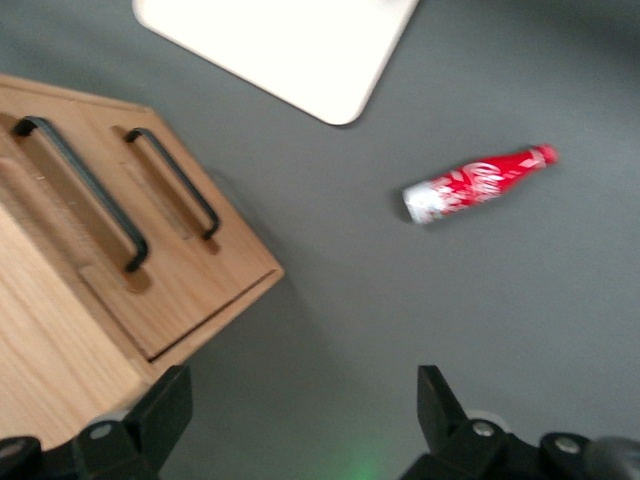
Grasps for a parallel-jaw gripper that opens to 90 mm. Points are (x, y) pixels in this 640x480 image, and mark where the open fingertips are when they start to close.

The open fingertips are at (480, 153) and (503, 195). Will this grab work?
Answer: Yes

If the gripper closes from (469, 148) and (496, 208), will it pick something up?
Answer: Yes

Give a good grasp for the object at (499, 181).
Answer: [[467, 156], [485, 205]]

